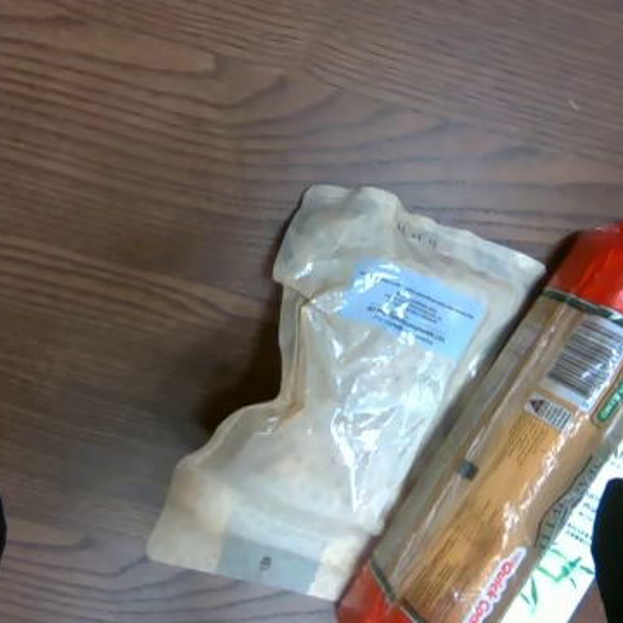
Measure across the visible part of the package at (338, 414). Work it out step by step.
True size ≈ 21.9 cm
Endpoints: (260, 582), (429, 220)
Size in pixels = sqrt((429 - 260)^2 + (582 - 220)^2) = 400 px
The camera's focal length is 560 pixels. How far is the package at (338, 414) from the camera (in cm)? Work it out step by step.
Distance from the camera = focal length * true size / size in pixels = 560 * 21.9 / 400 = 30.7 cm
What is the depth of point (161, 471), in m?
0.329
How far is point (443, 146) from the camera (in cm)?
31.3
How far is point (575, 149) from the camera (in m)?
0.315
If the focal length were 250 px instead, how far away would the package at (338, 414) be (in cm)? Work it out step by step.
Distance from the camera = focal length * true size / size in pixels = 250 * 21.9 / 400 = 13.7 cm
